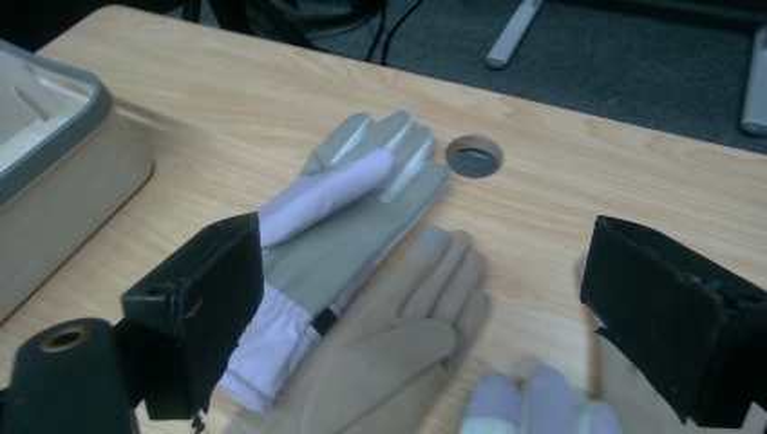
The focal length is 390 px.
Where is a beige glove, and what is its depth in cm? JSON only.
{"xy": [371, 378], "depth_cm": 23.8}
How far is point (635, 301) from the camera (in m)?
0.075
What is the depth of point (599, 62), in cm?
129.2
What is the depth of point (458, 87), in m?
0.390
